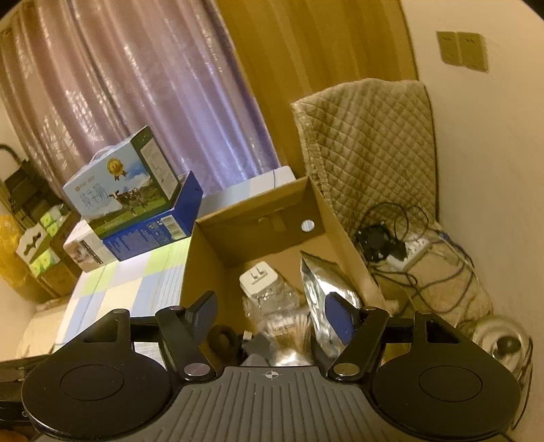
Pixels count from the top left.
the spot at (318,290) camera distance ... 12.7 inches.
the spot at (165,103) camera distance ... 51.4 inches.
the spot at (88,194) camera distance ... 21.1 inches.
the spot at (290,406) camera distance ... 1.8 inches.
the spot at (190,227) camera distance ... 25.5 inches.
the spot at (258,77) camera distance ... 22.8 inches.
